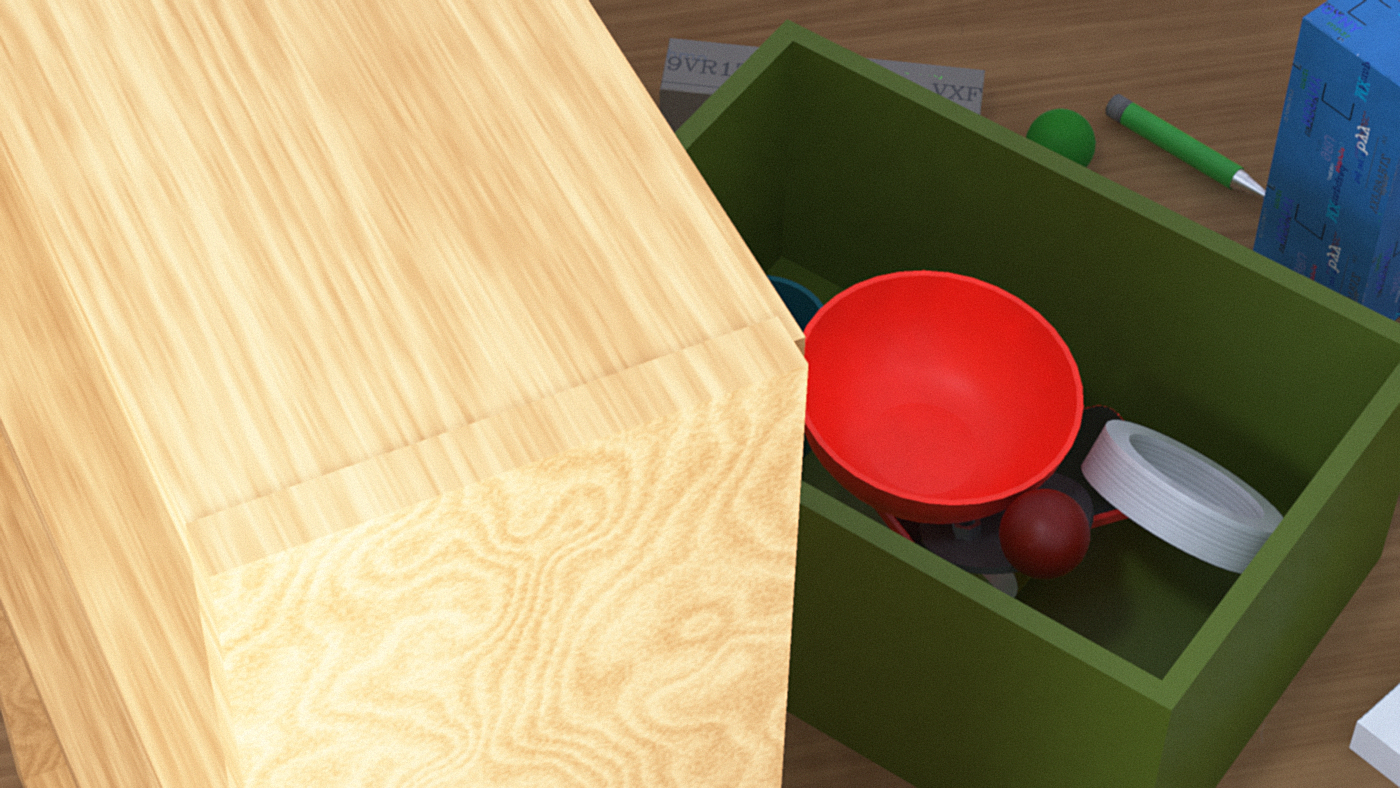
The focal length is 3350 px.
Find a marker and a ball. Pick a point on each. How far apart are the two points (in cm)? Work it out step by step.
Marker: at (1182, 145), depth ≈ 190.8 cm
Ball: at (1064, 135), depth ≈ 187.8 cm
Offset in the image plane ≈ 7.1 cm
Depth offset = 190.8 − 187.8 = 3.0 cm
Straight-line distance = √(offset in the image plane² + depth offset²) = √(7.1² + 3.0²) = 7.7 cm
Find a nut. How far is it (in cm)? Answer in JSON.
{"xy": [967, 530], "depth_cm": 162.0}
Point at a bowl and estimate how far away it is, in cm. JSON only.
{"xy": [938, 395], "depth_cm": 167.9}
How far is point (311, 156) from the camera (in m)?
0.864
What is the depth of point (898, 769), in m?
1.644
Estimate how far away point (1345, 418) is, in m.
1.667
